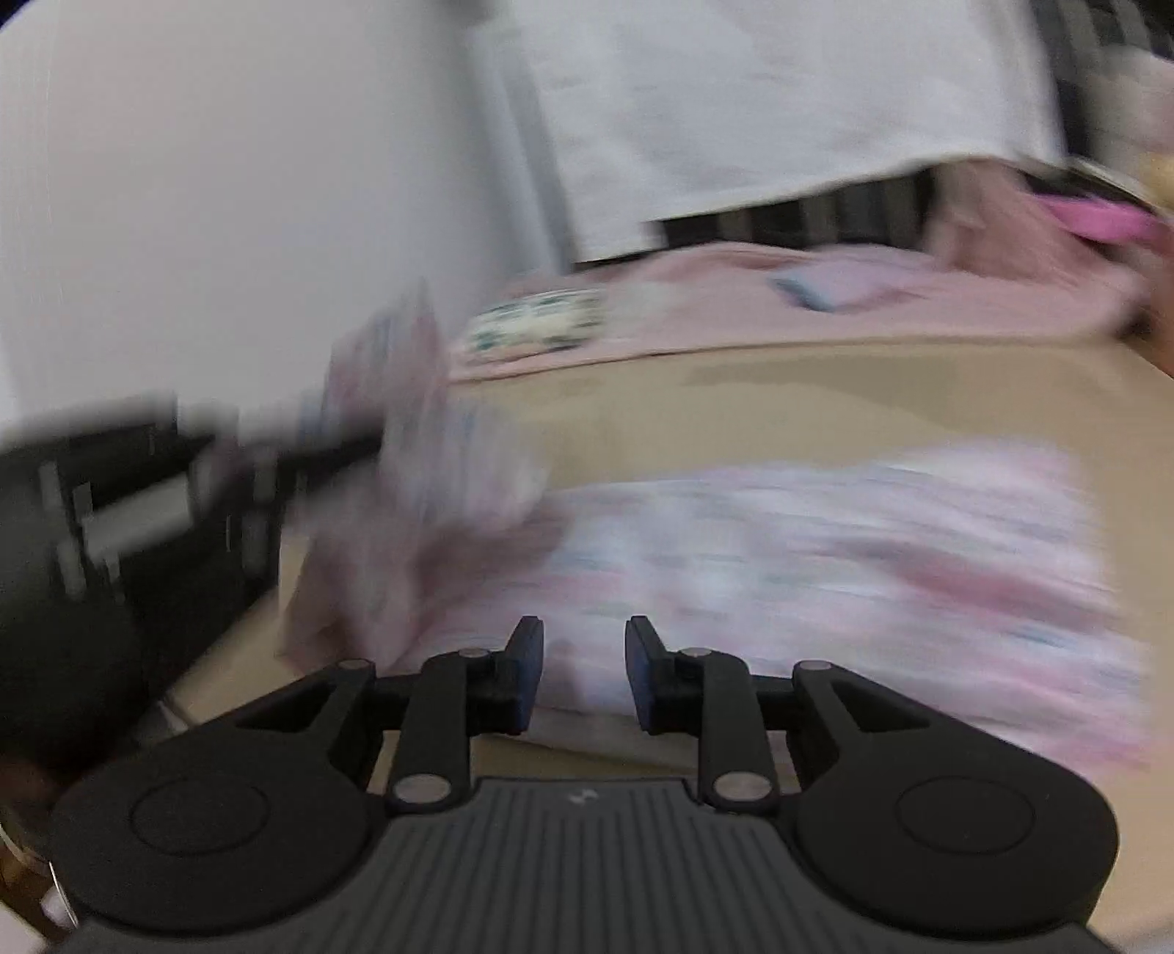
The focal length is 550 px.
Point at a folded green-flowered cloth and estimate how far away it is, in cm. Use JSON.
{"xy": [541, 323], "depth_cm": 57.6}
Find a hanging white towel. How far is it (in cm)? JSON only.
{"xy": [771, 109], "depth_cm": 56.8}
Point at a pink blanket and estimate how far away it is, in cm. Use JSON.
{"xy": [918, 293], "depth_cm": 53.0}
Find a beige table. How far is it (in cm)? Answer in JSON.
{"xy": [806, 396], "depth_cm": 38.0}
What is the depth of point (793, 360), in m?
0.450
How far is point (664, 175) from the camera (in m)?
0.672
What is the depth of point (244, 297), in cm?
45.9
